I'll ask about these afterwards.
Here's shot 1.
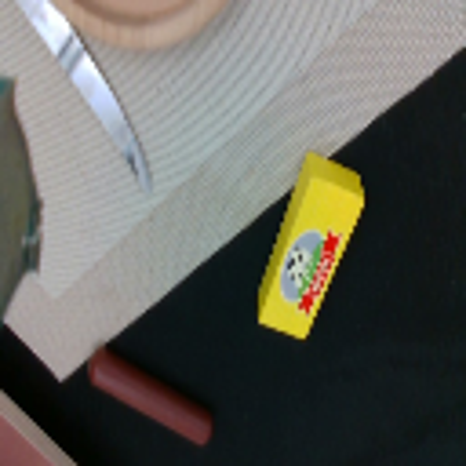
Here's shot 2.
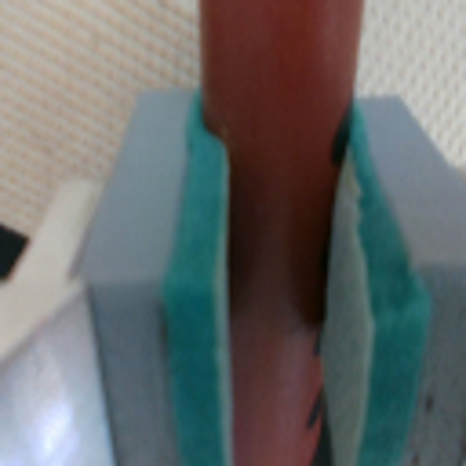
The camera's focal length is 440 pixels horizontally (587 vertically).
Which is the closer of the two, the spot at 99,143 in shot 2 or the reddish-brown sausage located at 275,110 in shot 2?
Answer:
the reddish-brown sausage located at 275,110 in shot 2
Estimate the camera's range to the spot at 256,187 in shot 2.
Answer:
6.0 cm
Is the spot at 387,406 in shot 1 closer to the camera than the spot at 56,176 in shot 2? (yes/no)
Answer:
no
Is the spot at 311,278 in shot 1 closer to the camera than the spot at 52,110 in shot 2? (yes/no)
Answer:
no
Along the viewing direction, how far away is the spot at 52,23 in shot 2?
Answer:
8.6 cm
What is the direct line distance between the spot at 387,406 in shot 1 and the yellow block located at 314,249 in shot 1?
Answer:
14.5 cm
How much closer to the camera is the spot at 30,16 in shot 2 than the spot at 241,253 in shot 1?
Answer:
20.9 cm
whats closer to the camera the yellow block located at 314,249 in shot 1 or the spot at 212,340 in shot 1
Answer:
the yellow block located at 314,249 in shot 1
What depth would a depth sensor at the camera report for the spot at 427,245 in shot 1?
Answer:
29.0 cm
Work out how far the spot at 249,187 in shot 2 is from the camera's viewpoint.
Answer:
6.0 cm
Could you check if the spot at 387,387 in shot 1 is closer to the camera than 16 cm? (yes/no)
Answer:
no
